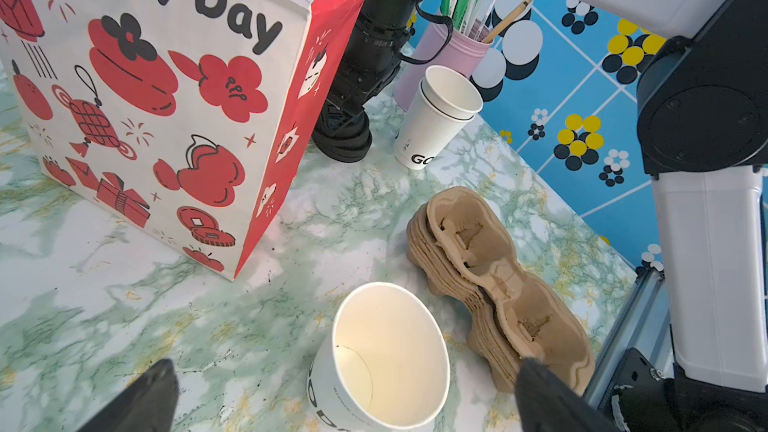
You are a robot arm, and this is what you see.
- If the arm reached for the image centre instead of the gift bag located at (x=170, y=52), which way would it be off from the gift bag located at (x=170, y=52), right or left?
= right
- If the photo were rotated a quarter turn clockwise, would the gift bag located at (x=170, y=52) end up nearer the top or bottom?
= top
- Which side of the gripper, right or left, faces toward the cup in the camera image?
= right
